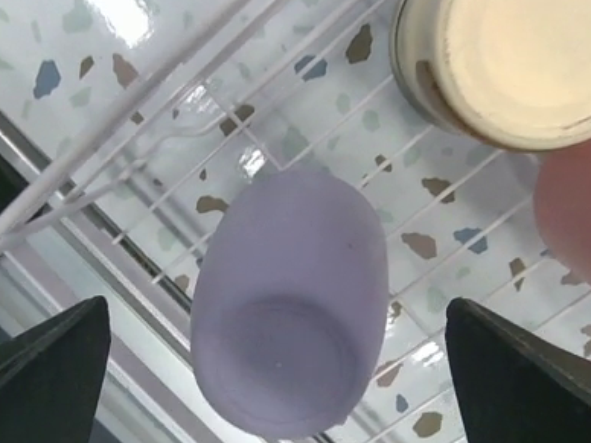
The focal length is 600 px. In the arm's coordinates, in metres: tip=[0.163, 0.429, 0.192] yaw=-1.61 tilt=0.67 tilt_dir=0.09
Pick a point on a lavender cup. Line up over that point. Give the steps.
Lavender cup: pixel (291, 286)
Going straight down, the gripper lands at: (283, 292)
Gap right in the picture ≈ 0.002 m
Gap up in the picture ≈ 0.001 m
Picture right, in the arm's axes = (cos(yaw), sin(yaw)) = (cos(-1.61), sin(-1.61)) = (-0.039, -0.999)
Picture up, in the arm's axes = (-sin(yaw), cos(yaw)) = (0.999, -0.039)
Move = gap right × picture right + gap up × picture up = 0.002 × (-0.039, -0.999) + 0.001 × (0.999, -0.039) = (0.001, -0.002) m
Goal = tip + move = (0.163, 0.429) + (0.001, -0.002) = (0.164, 0.427) m
Distance to move = √(0.001² + (-0.002)²) = 0.002 m
Already lined up (within 0.02 m)? 0.002 < 0.02, so yes
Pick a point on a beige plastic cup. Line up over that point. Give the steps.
Beige plastic cup: pixel (532, 34)
Going straight down, the gripper lands at: (283, 292)
Gap right in the picture ≈ 0.066 m
Gap up in the picture ≈ 0.070 m
Picture right, in the arm's axes = (cos(yaw), sin(yaw)) = (cos(-1.61), sin(-1.61)) = (-0.039, -0.999)
Picture up, in the arm's axes = (-sin(yaw), cos(yaw)) = (0.999, -0.039)
Move = gap right × picture right + gap up × picture up = 0.066 × (-0.039, -0.999) + 0.070 × (0.999, -0.039) = (0.067, -0.069) m
Goal = tip + move = (0.163, 0.429) + (0.067, -0.069) = (0.230, 0.360) m
Distance to move = √(0.067² + (-0.069)²) = 0.096 m
Already lined up (within 0.02 m)? 0.096 ≥ 0.02, so no
